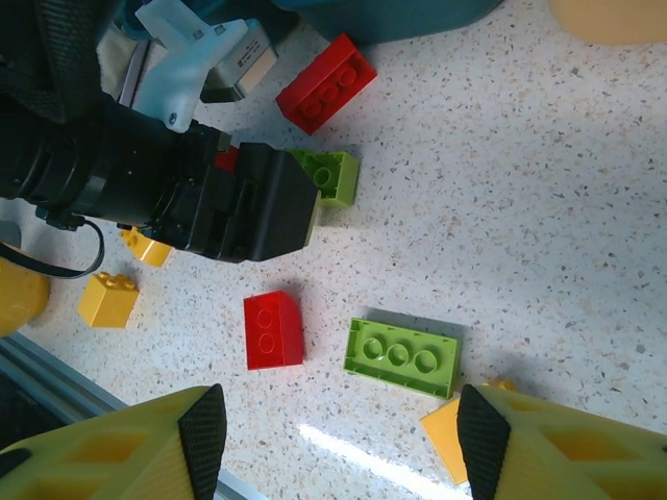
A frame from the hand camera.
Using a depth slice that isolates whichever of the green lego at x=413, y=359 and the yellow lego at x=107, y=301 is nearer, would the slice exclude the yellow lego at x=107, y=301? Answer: Yes.
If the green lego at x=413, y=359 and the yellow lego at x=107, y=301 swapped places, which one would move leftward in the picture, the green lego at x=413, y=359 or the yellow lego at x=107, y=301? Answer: The green lego.
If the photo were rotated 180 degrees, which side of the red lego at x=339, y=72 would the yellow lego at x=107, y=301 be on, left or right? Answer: Right.
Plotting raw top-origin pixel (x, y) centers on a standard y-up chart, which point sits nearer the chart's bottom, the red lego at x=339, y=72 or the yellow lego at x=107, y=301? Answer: The red lego.
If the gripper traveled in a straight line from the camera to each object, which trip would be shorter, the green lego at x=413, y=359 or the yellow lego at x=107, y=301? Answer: The green lego.
